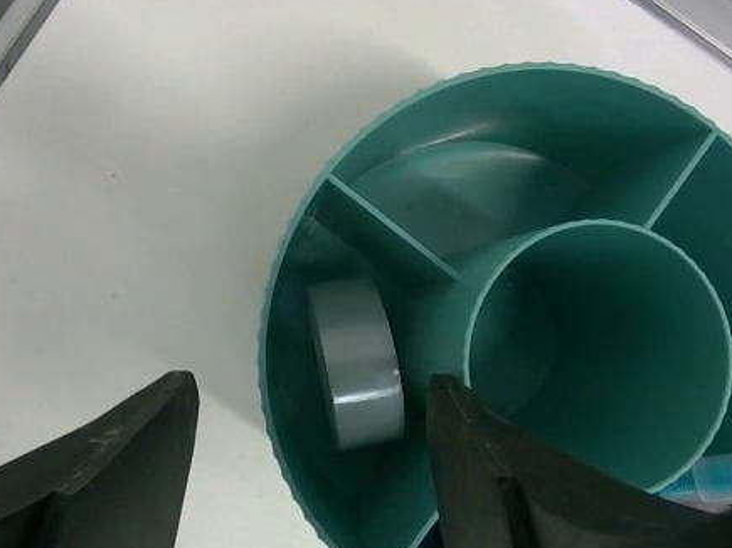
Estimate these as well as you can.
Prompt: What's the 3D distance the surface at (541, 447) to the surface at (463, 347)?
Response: 2.0 inches

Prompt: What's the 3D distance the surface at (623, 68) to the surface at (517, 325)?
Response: 4.8 inches

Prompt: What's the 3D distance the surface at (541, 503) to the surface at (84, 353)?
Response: 8.5 inches

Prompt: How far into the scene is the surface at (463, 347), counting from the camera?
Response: 5.8 inches

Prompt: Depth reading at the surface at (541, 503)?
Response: 2.8 inches

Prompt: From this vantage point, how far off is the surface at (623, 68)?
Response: 10.9 inches

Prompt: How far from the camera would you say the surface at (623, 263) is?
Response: 6.8 inches

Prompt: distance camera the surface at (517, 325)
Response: 9.3 inches

